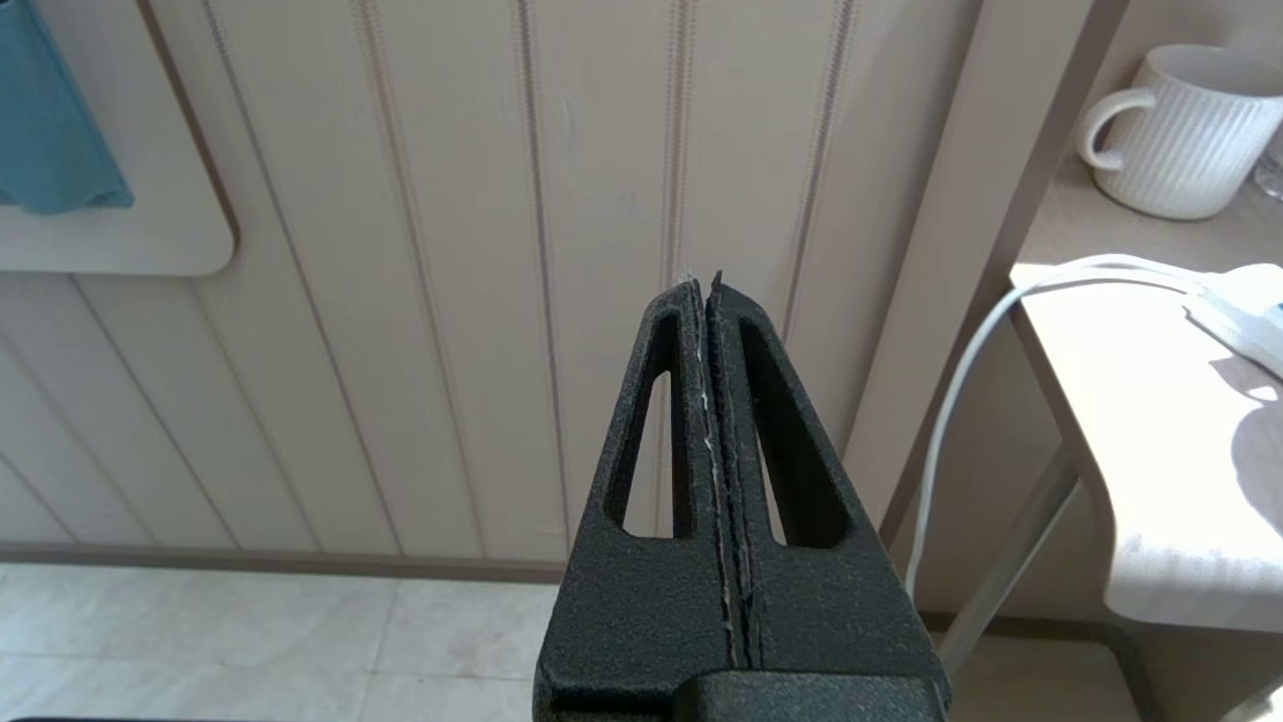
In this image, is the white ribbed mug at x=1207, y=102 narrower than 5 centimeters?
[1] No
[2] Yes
1
